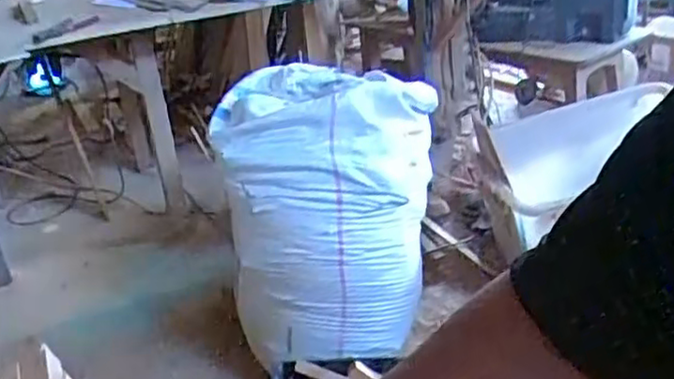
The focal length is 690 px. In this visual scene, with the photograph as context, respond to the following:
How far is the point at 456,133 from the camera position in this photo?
89.19 inches

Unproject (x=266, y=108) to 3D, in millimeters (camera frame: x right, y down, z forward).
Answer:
(-146, -167, 1430)

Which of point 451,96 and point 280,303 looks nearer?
point 280,303

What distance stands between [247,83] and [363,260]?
451 millimetres

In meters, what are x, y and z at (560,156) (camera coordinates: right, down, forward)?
(0.617, -0.092, 1.921)

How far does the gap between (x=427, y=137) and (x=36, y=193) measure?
160.6 centimetres

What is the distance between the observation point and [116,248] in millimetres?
2194

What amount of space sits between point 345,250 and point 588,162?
0.881 meters

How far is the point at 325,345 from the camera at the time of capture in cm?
153.1

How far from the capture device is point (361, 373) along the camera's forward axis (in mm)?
1452

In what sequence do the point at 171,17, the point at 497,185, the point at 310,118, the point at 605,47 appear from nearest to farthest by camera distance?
the point at 310,118
the point at 497,185
the point at 171,17
the point at 605,47

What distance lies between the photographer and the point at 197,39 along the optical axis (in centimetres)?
202.5

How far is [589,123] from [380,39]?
92.9 cm

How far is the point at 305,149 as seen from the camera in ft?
4.503

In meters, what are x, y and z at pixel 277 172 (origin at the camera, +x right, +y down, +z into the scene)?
(-0.118, -0.034, 1.374)

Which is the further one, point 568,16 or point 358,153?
point 568,16

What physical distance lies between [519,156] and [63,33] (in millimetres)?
1207

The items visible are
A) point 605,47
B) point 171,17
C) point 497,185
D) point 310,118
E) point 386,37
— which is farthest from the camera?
point 386,37

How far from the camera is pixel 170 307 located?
1.878m

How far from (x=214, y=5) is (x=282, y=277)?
792mm

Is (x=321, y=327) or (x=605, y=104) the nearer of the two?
(x=321, y=327)

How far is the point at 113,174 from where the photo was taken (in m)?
2.568

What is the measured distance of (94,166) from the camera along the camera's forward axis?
264.8 cm
